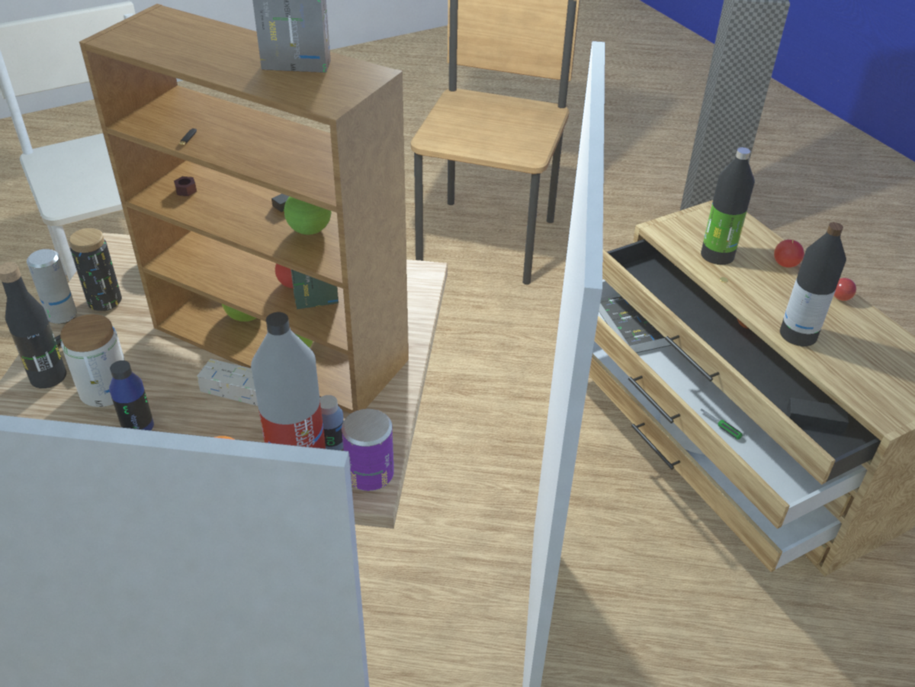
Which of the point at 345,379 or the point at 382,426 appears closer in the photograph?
the point at 382,426

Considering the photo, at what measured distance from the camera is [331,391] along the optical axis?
5.141 ft

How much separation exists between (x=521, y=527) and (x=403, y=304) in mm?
1046

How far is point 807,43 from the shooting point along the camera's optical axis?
4.092 m

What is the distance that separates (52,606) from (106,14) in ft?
6.862

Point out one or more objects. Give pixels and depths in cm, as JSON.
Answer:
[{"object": "nut", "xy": [185, 185], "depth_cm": 151.3}]

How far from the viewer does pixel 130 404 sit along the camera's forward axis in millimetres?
1450

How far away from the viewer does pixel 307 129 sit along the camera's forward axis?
1425 mm

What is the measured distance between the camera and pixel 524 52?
3.045 meters

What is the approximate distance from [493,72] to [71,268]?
7.550 ft

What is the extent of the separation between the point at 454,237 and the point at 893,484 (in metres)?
1.715

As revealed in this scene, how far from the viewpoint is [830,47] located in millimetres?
3991

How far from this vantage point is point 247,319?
1671 mm

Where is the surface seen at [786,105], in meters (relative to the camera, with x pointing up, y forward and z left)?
(1.048, 4.139, -1.452)

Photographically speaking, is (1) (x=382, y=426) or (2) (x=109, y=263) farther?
(2) (x=109, y=263)

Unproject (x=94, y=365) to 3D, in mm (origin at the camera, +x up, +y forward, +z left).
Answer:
(-34, 1479, 573)

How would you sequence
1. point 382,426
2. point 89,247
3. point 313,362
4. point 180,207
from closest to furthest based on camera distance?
point 313,362 → point 382,426 → point 180,207 → point 89,247

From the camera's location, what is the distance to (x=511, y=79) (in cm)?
428.1
